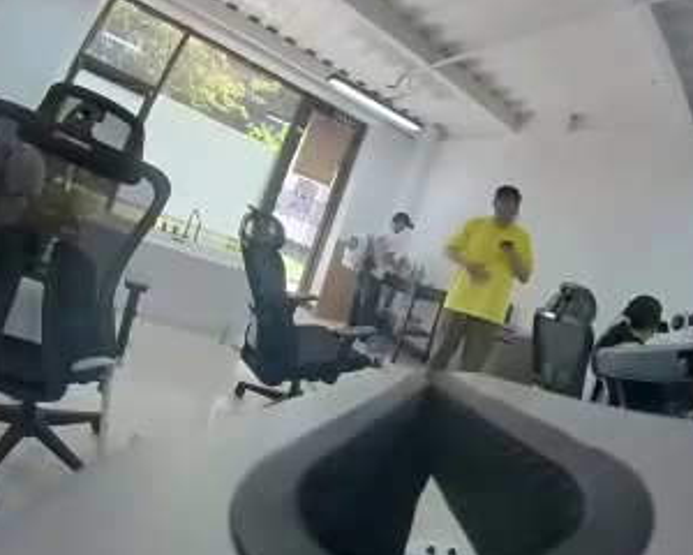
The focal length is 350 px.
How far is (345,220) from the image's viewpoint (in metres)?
6.320

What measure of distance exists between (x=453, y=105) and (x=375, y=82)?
4.574 feet

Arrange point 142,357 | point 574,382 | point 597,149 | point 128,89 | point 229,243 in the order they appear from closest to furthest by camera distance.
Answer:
point 574,382 → point 142,357 → point 597,149 → point 128,89 → point 229,243

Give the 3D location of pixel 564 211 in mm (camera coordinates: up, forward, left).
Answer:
(751, 3833, -2756)

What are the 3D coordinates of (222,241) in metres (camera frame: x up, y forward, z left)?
(0.529, 5.788, 2.017)

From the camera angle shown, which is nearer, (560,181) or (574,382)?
(574,382)

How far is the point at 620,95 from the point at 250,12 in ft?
17.166

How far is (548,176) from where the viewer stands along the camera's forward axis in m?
4.096

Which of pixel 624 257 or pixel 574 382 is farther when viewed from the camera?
pixel 624 257

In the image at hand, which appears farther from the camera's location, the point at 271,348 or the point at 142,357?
the point at 142,357

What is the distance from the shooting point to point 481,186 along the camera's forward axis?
5099 mm

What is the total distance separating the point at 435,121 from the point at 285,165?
279.9 cm

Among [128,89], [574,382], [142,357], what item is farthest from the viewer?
[128,89]

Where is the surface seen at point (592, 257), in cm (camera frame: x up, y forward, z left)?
(11.1, 346.0, -283.2)

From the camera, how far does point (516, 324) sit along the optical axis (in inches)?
163.11

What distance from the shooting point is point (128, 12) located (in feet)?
13.544

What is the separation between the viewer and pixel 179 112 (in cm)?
494.7

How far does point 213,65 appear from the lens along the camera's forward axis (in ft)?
16.212

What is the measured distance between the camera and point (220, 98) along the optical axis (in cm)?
515.9

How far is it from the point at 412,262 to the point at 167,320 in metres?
3.841

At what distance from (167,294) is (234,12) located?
4.013 meters

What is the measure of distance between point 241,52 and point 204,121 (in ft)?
4.097

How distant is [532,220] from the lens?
421.4 cm
